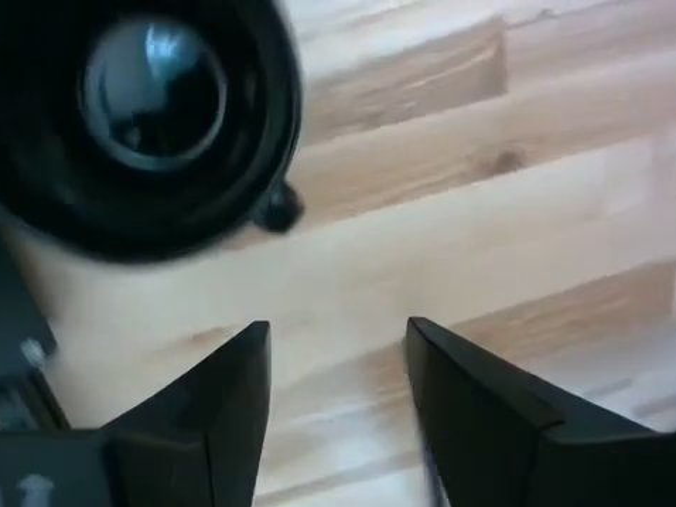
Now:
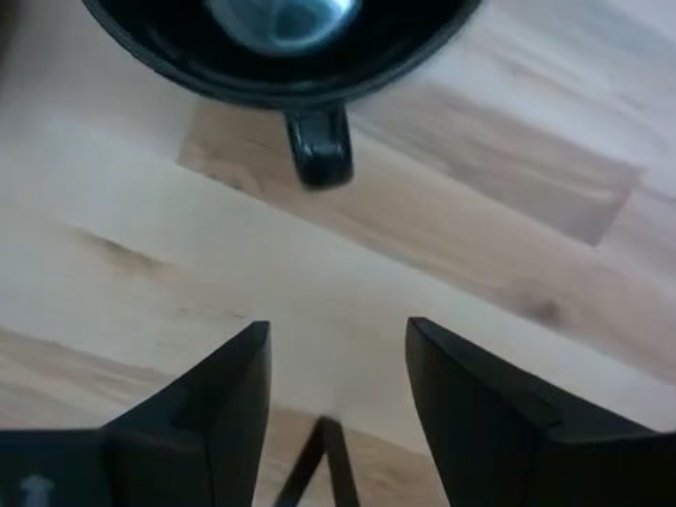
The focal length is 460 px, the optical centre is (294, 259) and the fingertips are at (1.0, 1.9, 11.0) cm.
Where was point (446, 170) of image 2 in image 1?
[361, 128]
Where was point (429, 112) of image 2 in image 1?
[320, 100]
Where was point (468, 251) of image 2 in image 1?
[419, 165]
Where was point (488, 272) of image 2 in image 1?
[446, 167]
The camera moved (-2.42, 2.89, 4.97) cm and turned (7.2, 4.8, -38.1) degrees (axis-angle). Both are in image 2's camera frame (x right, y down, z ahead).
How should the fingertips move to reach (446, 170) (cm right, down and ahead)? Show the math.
Same point in image 1: (361, 128)
Lens distortion: small
Without the rotation = (361, 128) rotated by (-7.2, -4.8, 38.1) degrees = (370, 240)
Parallax in x = 370 - 446 = -76 px
Pixels from centre = 370 - 294 = 76 px
Depth = (focal length * move right - pixels from centre * move ahead) / parallax = (460 * (-2.42) - 76 * 4.97) / (-76) = (-1113.2 - 377.72) / (-76) = -1490.92 / (-76) = 19.6 cm
Right of the camera = (x - centre x) * depth / focal length = (446 - 294) * 19.6 / 460 = 6.5 cm
Down from the camera = (y - centre y) * depth / focal length = (170 - 259) * 19.6 / 460 = -3.8 cm
From the fingertips = (right, down, depth) - fingertips = (6.5, -3.8, 19.6) - (1.0, 1.9, 11.0) = (5.5, -5.7, 8.6) cm
Is that point where the fingertips would close? no
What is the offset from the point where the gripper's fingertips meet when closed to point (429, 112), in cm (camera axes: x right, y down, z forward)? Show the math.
Same point in image 1: (320, 100)
Lens distortion: small
Without the rotation = (320, 100) rotated by (-7.2, -4.8, 38.1) degrees = (355, 195)
Parallax in y = 195 - 112 = 83 px
Pixels from centre = 195 - 259 = -64 px
Depth = (focal length * move down - pixels from centre * move ahead) / parallax = (460 * 2.89 - (-64) * 4.97) / 83 = (1329.4 - (-318.08)) / 83 = 1647.48 / 83 = 19.8 cm
Right of the camera = (x - centre x) * depth / focal length = (429 - 294) * 19.8 / 460 = 5.8 cm
Down from the camera = (y - centre y) * depth / focal length = (112 - 259) * 19.8 / 460 = -6.3 cm
From the fingertips = (right, down, depth) - fingertips = (5.8, -6.3, 19.8) - (1.0, 1.9, 11.0) = (4.8, -8.2, 8.8) cm
Is that point where the fingertips would close? no
